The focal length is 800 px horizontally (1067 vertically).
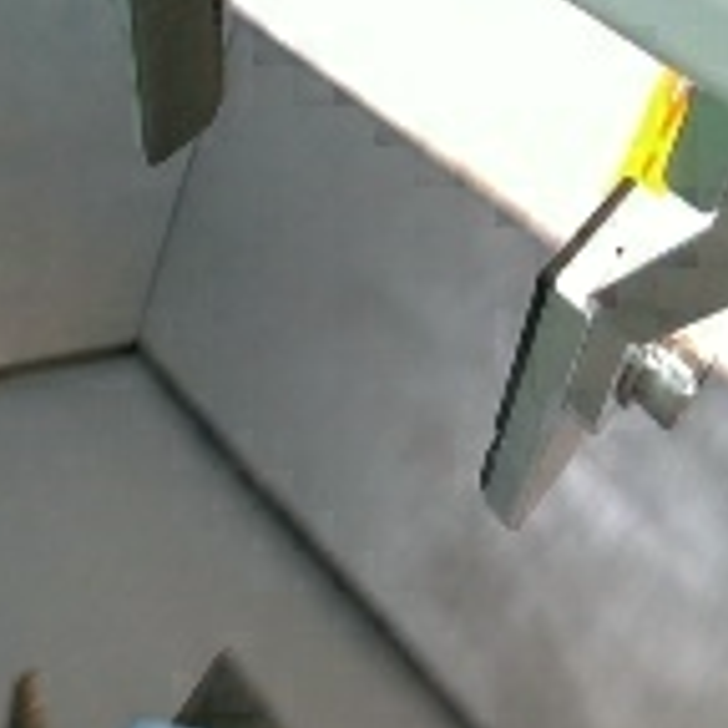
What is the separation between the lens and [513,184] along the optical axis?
0.60m

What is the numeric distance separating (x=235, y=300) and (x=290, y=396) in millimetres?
68

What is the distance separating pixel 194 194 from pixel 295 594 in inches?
9.31

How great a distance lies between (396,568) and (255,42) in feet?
1.08

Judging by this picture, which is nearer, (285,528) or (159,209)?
(285,528)

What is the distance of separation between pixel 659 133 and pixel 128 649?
38.9 centimetres

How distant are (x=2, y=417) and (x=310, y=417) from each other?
0.17m

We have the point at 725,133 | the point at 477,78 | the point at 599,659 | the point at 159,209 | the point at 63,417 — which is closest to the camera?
the point at 725,133

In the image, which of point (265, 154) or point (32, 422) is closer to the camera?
point (32, 422)

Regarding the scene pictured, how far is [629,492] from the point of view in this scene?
428mm

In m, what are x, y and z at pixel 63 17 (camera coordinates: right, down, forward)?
(-0.187, -0.162, 0.486)

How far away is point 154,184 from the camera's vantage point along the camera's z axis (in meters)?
0.53

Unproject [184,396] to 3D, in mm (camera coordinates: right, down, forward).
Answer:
(-113, 16, 489)

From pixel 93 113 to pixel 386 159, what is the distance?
0.19 metres

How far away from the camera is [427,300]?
1.609ft

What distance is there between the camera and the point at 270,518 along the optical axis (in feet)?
1.49

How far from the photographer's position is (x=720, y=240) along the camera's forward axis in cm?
9.7

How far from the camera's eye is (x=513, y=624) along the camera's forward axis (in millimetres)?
408

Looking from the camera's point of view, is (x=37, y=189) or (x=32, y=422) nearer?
(x=32, y=422)

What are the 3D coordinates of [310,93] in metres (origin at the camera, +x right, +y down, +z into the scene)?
(-0.039, -0.143, 0.569)

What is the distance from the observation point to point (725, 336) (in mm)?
536

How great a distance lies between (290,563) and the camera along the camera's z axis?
1.419 feet

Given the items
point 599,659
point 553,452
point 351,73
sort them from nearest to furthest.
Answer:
point 553,452 → point 599,659 → point 351,73
